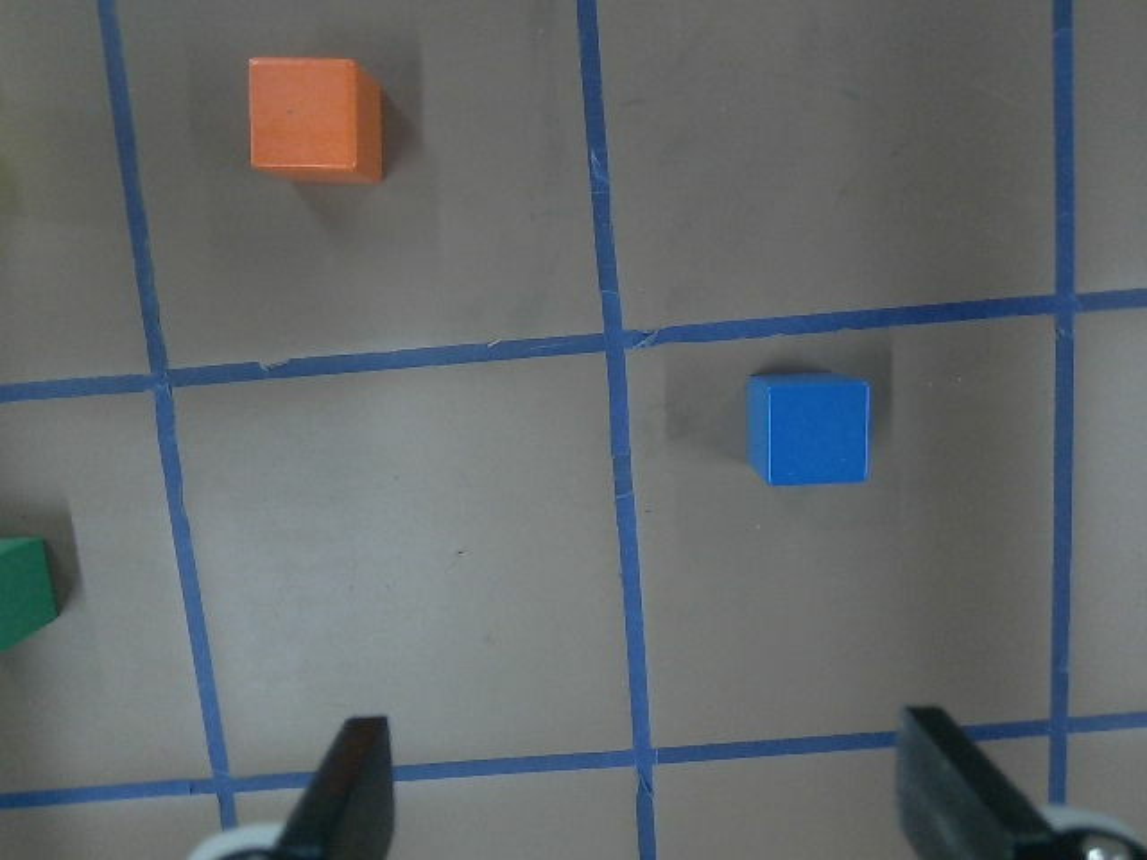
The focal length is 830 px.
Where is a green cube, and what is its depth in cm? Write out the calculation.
Position in the image: (25, 583)
Edges: (28, 538), (28, 635)
Apparent size = 635 - 538 = 97 px
Actual size ≈ 5.2 cm
Depth = focal length · actual size / apparent size = 830 · 5.2 / 97 = 44.5 cm
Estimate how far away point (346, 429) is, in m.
0.451
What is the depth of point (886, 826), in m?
0.482
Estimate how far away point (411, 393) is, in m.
0.448
